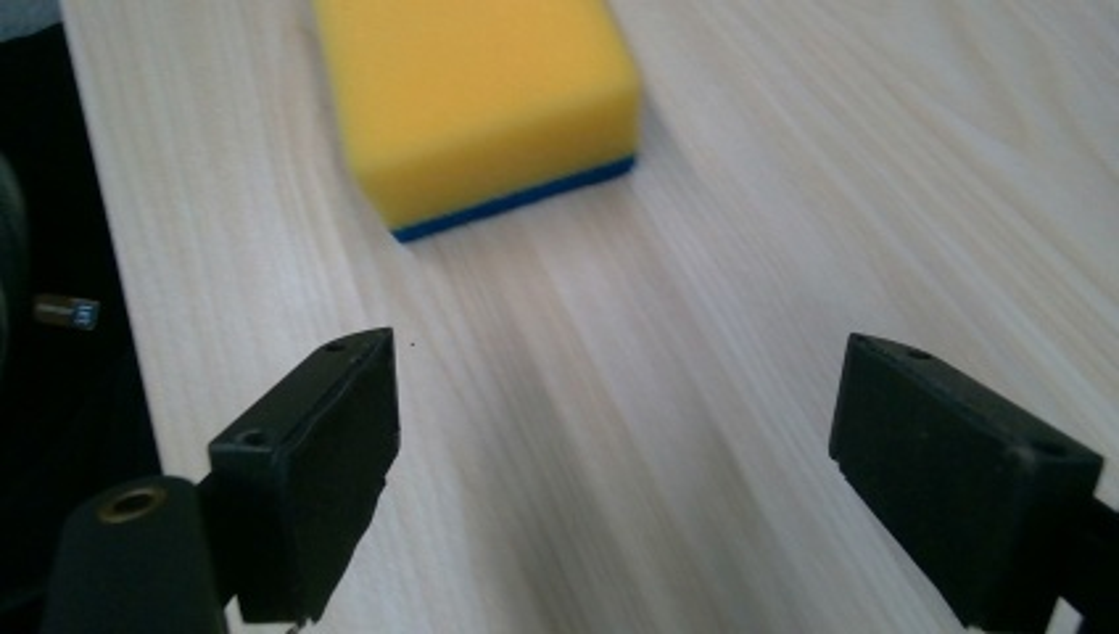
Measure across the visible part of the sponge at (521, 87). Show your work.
Real size ≈ 6.9 cm
Edges: (341, 125), (633, 65)
Size in the image = √((633 − 341)² + (125 − 65)²) = 298 px
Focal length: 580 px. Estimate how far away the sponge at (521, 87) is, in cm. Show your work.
Distance from the camera = focal length × real size / size in the image = 580 × 6.9 / 298 = 13.4 cm
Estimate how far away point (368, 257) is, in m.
0.16
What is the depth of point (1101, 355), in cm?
13.5
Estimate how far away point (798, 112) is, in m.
0.16
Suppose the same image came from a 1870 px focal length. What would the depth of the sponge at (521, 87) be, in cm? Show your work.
Distance from the camera = focal length × real size / size in the image = 1870 × 6.9 / 298 = 43.3 cm
